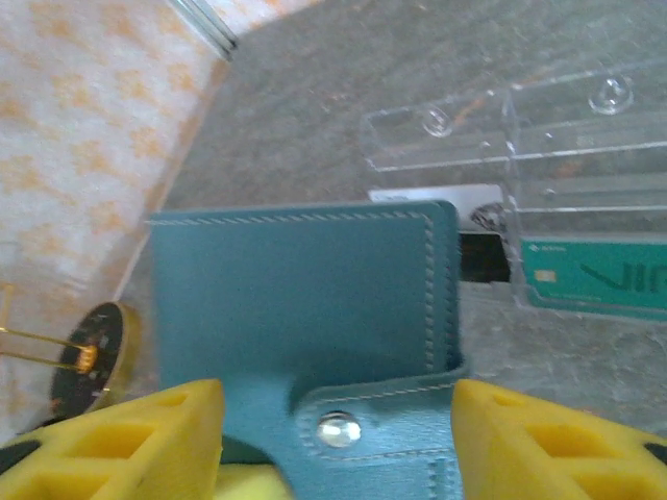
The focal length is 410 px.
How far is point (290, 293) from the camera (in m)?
0.095
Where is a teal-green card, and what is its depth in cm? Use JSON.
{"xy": [617, 278], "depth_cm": 22.4}
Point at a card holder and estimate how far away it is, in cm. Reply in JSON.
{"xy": [320, 307], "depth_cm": 9.5}
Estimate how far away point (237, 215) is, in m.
0.094
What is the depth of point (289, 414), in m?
0.100
